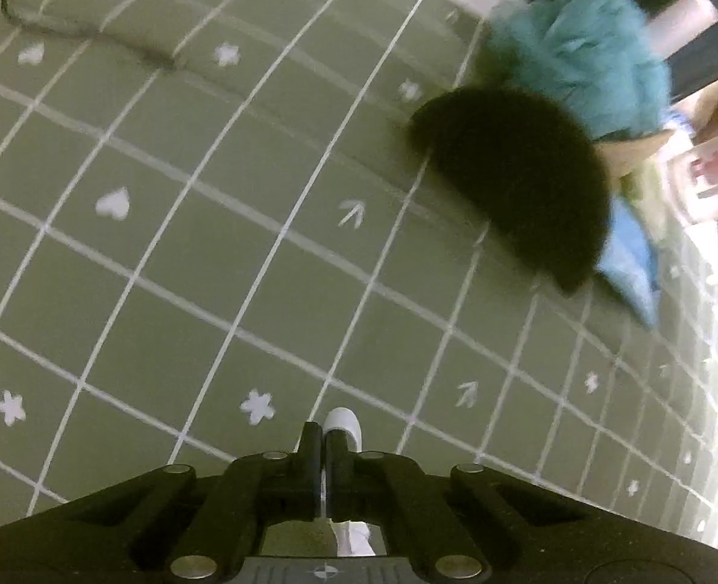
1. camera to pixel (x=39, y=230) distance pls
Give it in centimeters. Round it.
About 15 cm.
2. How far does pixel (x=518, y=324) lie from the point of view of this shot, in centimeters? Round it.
The depth is 24 cm.
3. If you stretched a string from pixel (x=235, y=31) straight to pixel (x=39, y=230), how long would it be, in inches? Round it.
approx 5 in
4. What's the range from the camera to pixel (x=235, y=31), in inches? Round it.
Pixel (x=235, y=31) sits about 8 in away.
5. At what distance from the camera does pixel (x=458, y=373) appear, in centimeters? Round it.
Roughly 21 cm from the viewpoint.
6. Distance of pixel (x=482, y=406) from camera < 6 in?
No
